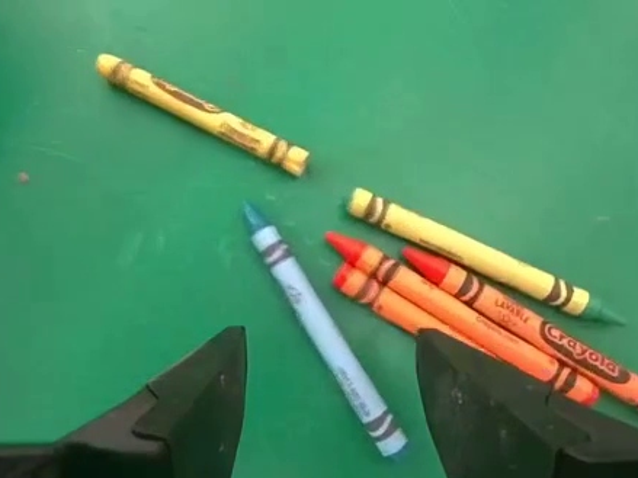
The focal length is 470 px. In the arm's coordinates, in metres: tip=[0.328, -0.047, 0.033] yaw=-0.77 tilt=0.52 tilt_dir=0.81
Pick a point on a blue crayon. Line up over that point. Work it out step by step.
Blue crayon: pixel (323, 333)
Going straight down, the gripper lands at: (325, 348)
Error right in the picture ≈ 0.000 m
Error up in the picture ≈ 0.004 m
Picture right, in the arm's axes = (cos(yaw), sin(yaw)) = (cos(-0.77), sin(-0.77)) = (0.718, -0.696)
Picture up, in the arm's axes = (-sin(yaw), cos(yaw)) = (0.696, 0.718)
Move = error right · picture right + error up · picture up = 0.000 · (0.718, -0.696) + 0.004 · (0.696, 0.718) = (0.003, 0.003) m
New position = tip + move = (0.328, -0.047) + (0.003, 0.003) = (0.331, -0.044) m
Length of the move = √(0.003² + 0.003²) = 0.004 m
Lined up already (within 0.02 m)? 0.004 < 0.02, so yes
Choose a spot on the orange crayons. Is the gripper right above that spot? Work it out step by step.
Orange crayons: pixel (483, 327)
Going straight down, the gripper lands at: (325, 348)
Error right in the picture ≈ 0.047 m
Error up in the picture ≈ 0.005 m
Picture right, in the arm's axes = (cos(yaw), sin(yaw)) = (cos(-0.77), sin(-0.77)) = (0.718, -0.696)
Picture up, in the arm's axes = (-sin(yaw), cos(yaw)) = (0.696, 0.718)
Move = error right · picture right + error up · picture up = 0.047 · (0.718, -0.696) + 0.005 · (0.696, 0.718) = (0.037, -0.029) m
New position = tip + move = (0.328, -0.047) + (0.037, -0.029) = (0.365, -0.076) m
Length of the move = √(0.037² + (-0.029)²) = 0.047 m
Lined up (within 0.02 m)? 0.047 ≥ 0.02, so no
